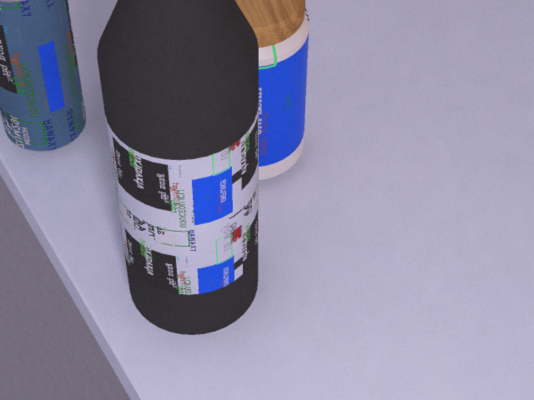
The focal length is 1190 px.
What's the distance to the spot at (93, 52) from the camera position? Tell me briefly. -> I'd say 830 mm.
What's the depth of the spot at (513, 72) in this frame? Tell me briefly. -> Somewhere near 820 mm.
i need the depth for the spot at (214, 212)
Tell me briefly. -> 601 mm, roughly.
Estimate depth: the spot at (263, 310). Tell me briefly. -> It's roughly 692 mm from the lens.
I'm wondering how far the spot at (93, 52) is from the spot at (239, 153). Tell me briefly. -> ~283 mm
